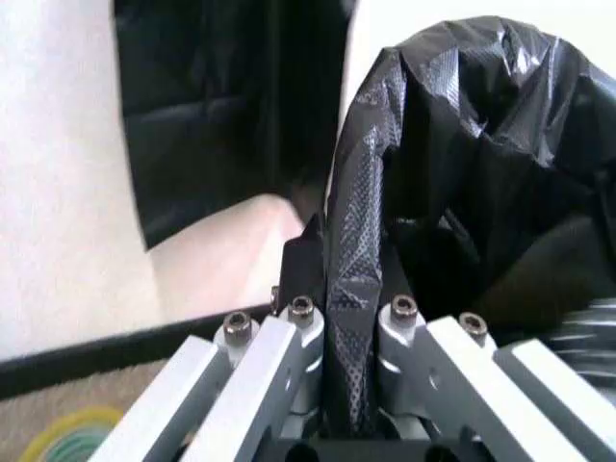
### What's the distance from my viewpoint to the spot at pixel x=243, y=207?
456 mm.

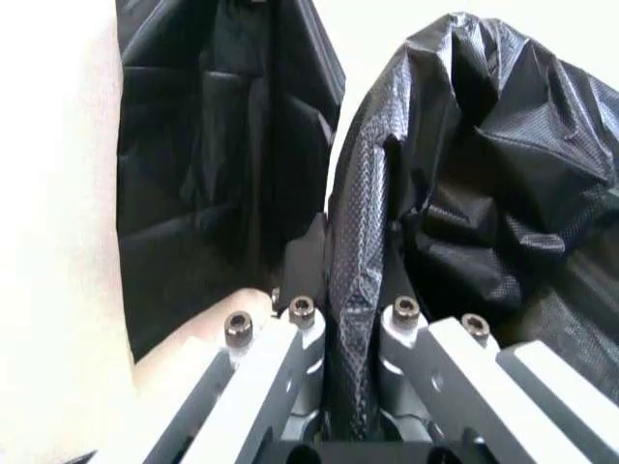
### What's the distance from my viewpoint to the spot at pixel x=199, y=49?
325 mm.

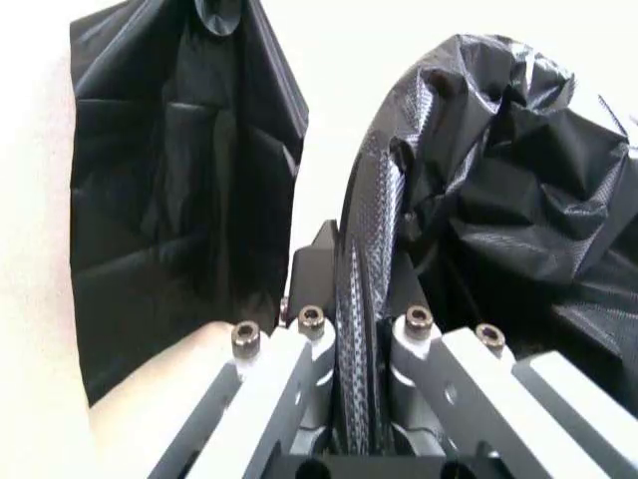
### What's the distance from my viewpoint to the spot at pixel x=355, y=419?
92 mm.

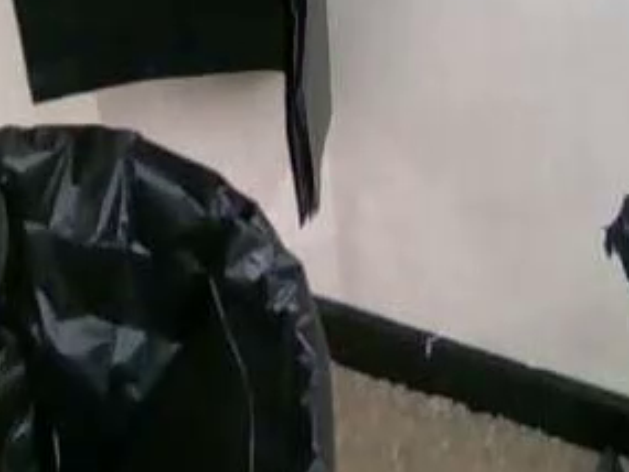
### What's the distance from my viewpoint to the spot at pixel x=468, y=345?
581 mm.

